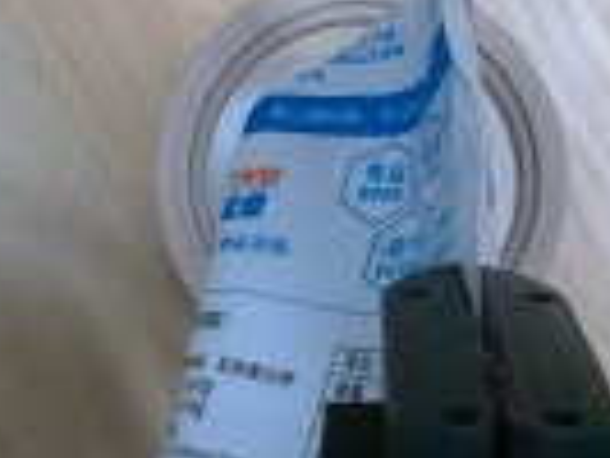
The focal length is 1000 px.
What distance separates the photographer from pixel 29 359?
278mm

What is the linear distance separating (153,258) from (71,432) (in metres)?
0.053

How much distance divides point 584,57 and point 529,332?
207mm

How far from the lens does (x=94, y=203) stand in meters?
0.281

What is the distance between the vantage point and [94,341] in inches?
10.98

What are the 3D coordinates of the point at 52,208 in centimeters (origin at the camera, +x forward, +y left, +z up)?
(28.0, 6.8, 0.5)

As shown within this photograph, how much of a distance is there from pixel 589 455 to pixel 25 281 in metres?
0.224

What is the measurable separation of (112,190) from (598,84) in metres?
0.142

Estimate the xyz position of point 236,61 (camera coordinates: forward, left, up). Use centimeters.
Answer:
(19.1, 1.2, 3.1)

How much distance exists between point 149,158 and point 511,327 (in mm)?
194

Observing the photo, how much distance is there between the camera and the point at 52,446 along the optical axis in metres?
0.277

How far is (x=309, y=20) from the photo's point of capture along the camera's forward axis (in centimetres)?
19.2

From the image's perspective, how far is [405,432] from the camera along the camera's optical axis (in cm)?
8.0

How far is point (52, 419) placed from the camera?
277mm

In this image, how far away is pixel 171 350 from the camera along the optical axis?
28.0cm

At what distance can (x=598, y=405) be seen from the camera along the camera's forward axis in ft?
0.271

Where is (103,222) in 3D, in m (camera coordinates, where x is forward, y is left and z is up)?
(0.280, 0.055, 0.001)
